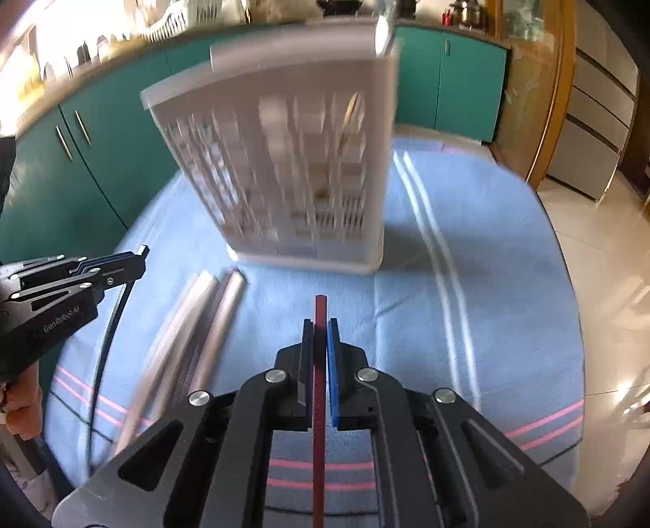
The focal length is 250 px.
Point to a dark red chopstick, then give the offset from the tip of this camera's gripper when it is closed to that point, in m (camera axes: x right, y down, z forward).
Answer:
[319, 310], offset (-0.002, -0.011, 0.004)

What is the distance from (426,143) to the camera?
30.0cm

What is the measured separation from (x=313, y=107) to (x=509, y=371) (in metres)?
0.208

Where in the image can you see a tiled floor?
(601, 252)

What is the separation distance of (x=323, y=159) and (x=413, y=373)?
0.465ft

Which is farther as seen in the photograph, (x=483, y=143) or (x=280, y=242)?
(x=483, y=143)

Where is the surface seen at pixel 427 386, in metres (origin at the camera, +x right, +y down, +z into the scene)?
(0.070, 0.080, 0.139)

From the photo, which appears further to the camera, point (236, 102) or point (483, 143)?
point (483, 143)

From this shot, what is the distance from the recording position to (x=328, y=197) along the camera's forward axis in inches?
5.65

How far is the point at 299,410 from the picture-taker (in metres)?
0.068

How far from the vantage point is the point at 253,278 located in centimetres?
20.6

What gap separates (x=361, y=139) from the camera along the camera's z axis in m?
0.109

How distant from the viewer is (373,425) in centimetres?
6.5

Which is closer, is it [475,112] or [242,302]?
[242,302]

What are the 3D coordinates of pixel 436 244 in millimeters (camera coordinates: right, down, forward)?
(103, -18, 207)

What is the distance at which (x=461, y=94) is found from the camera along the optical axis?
1103mm

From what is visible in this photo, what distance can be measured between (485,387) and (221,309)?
0.206 m

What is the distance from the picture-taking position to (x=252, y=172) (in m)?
0.136

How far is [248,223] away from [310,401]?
0.453 feet
